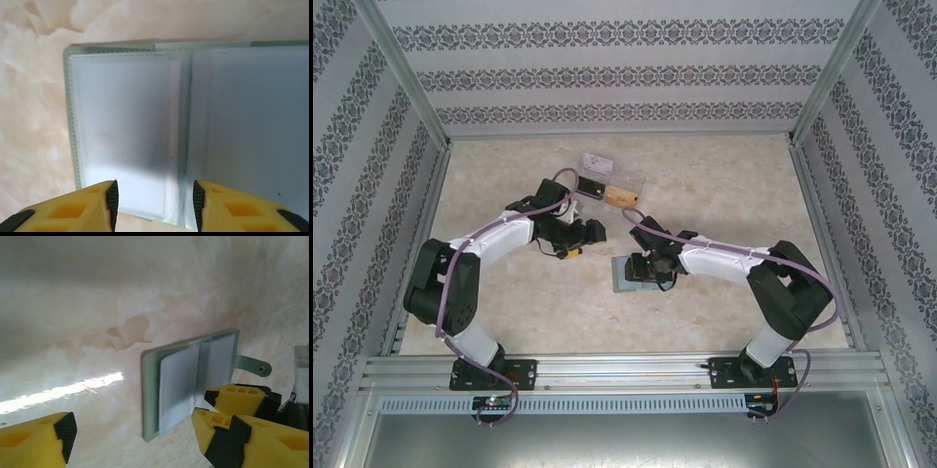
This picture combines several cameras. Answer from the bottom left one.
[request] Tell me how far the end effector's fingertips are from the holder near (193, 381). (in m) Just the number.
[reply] 0.136
